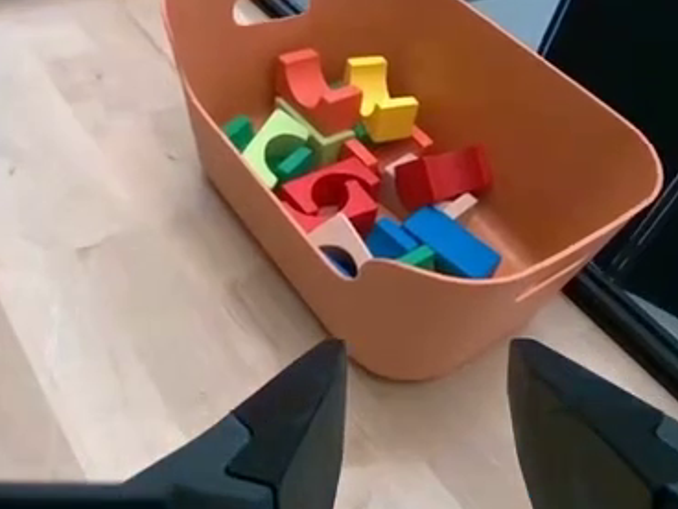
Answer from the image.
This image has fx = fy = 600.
Which one's nearer, pixel (362, 146) or the orange bin at pixel (570, 144)?
orange bin at pixel (570, 144)
What's nearer the camera in this picture, pixel (96, 290) or pixel (15, 63)?
pixel (96, 290)
Give me the range from the camera to pixel (374, 251). Report lengths in mm.
373
Report the depth value at pixel (579, 225). Report lengths in mm.
359
Pixel (81, 351) — depth in mm?
325
